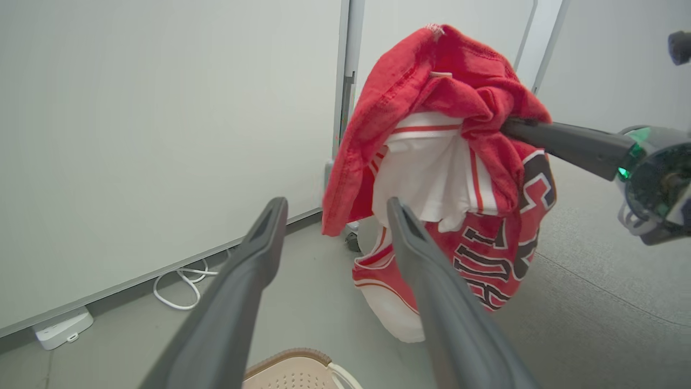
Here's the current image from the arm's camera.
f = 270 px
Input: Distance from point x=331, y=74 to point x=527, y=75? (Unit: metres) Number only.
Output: 1.101
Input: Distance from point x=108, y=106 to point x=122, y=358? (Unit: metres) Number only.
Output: 0.495
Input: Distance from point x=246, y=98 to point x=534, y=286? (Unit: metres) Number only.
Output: 0.632
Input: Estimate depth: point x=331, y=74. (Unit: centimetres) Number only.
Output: 70.6
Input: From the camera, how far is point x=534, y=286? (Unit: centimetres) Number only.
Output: 36.0
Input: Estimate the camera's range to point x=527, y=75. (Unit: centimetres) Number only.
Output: 125.7
